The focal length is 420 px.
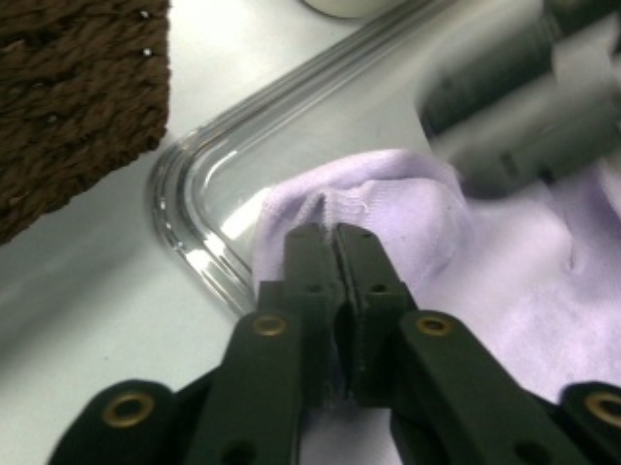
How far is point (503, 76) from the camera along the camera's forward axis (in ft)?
0.397

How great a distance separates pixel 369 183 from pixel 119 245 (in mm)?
75

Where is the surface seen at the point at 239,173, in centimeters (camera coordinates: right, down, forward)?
(-2.4, -2.0, 14.2)

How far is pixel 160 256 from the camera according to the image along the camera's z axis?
123mm

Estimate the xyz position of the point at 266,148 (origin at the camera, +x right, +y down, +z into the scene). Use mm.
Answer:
(-16, -30, 149)

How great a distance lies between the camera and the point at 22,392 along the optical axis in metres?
0.100

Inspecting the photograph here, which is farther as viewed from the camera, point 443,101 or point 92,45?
point 443,101

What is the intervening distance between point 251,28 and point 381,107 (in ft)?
0.205

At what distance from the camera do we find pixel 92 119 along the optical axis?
0.103 metres

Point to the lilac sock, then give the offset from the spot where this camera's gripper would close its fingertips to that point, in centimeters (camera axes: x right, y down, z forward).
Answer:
[495,291], offset (5.0, 1.0, 1.0)

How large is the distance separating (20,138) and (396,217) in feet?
0.301

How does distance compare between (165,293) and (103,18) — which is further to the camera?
(165,293)

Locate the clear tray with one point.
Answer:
(196, 208)

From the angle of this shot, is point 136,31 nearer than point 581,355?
Yes

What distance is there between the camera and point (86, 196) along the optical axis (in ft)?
0.403

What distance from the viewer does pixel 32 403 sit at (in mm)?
100

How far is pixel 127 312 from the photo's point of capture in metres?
0.115

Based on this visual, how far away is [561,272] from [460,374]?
9.5 centimetres

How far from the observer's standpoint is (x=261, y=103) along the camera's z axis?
0.509 feet
